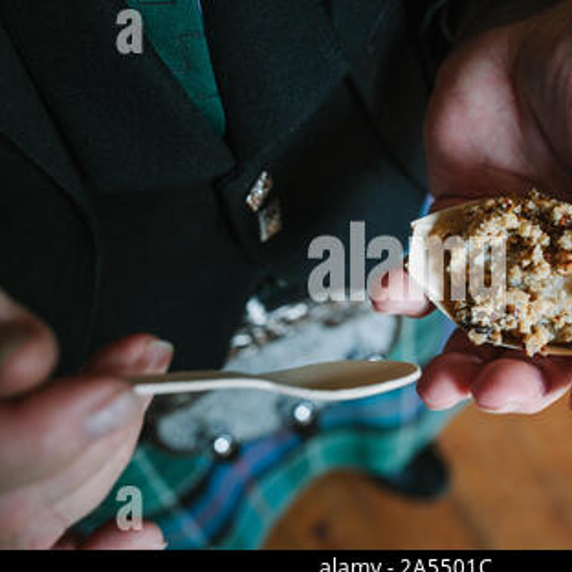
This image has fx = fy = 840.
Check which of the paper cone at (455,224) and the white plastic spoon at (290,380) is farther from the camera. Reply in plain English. That's the paper cone.
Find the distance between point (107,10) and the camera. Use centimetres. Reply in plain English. Point (107,10) sits about 26.0 cm away.
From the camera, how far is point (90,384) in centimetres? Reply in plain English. Point (90,384) sits about 21.9 cm away.
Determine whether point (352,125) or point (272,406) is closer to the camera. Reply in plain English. That would be point (352,125).
